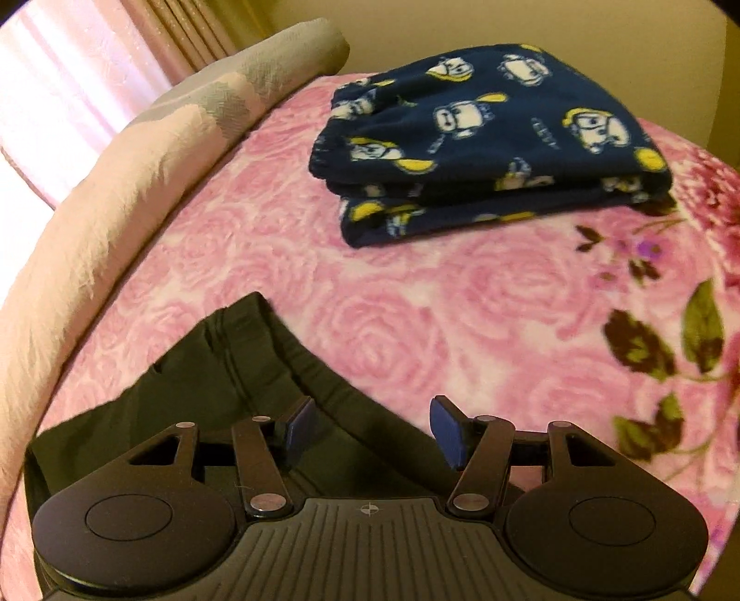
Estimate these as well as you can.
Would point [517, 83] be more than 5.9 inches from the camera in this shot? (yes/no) Yes
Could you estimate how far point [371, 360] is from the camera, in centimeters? 25.3 centimeters
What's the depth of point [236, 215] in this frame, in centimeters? 42.2 centimeters
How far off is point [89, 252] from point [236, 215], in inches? 10.7 inches
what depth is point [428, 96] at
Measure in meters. 0.290 meters
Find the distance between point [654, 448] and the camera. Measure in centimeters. 15.1 centimeters
